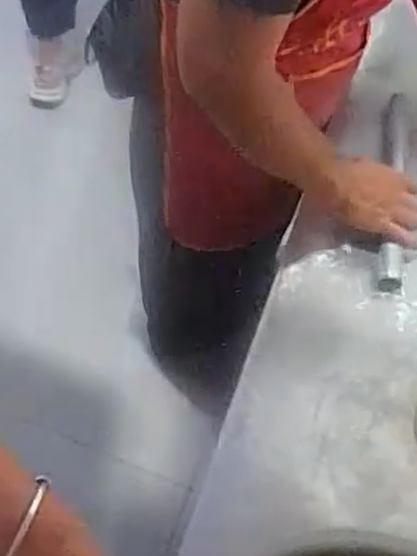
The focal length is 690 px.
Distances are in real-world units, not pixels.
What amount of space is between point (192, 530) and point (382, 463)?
0.201 m

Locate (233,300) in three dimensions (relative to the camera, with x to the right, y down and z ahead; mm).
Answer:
(47, 42, 1394)

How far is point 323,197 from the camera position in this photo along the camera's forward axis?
0.804 meters

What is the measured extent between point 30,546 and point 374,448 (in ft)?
1.339

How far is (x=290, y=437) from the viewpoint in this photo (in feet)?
2.375

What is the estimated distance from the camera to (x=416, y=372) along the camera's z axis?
76.9cm

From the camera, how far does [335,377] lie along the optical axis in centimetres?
75.4

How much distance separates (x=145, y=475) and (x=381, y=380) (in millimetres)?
789

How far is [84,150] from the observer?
191.5cm

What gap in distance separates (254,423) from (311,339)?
112 millimetres

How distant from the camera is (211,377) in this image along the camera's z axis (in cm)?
145.0

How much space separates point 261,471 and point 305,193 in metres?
0.309

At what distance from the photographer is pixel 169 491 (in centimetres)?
139.4

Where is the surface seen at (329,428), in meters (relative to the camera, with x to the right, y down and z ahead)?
(0.122, 0.152, 0.729)

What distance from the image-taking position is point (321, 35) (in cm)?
76.3

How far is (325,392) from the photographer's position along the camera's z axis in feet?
2.442

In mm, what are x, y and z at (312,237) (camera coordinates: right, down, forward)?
(123, -50, 841)

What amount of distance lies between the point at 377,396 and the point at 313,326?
98 mm
